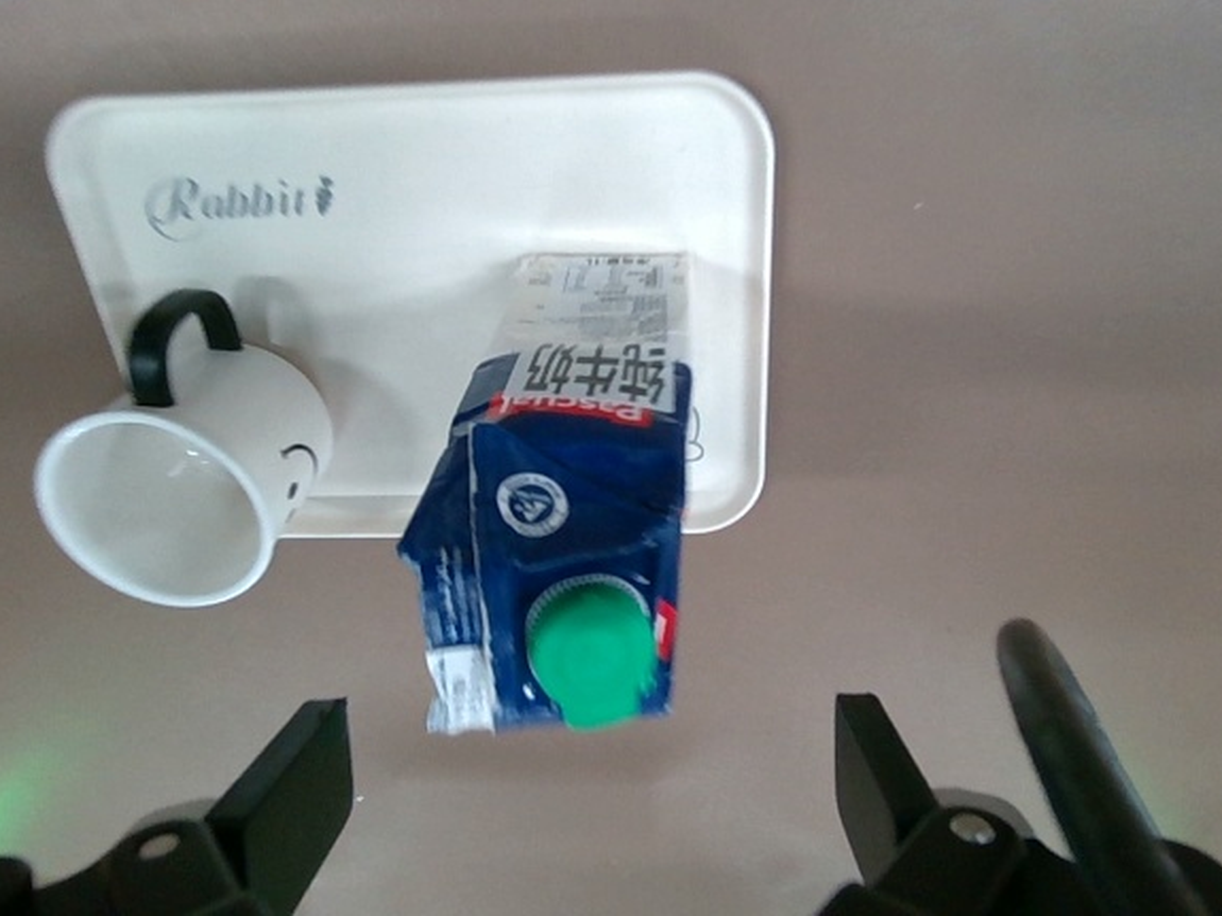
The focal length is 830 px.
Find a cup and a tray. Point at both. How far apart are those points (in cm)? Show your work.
Cup: at (171, 492), depth ≈ 36.5 cm
Tray: at (360, 219), depth ≈ 35.9 cm
Difference in the image plane ≈ 14.8 cm
Depth difference = 36.5 − 35.9 = 0.6 cm
Distance = √(difference in the image plane² + depth difference²) = √(14.8² + 0.6²) = 14.8 cm
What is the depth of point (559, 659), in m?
0.204
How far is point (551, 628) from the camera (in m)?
0.202
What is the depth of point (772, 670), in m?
0.480
